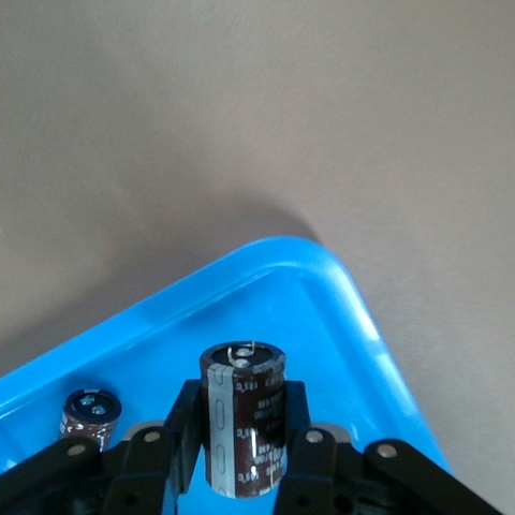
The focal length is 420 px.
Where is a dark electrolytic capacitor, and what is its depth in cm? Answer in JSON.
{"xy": [90, 410], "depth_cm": 21.9}
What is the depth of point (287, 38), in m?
0.20
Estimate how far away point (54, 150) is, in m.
0.21
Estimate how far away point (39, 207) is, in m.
0.21
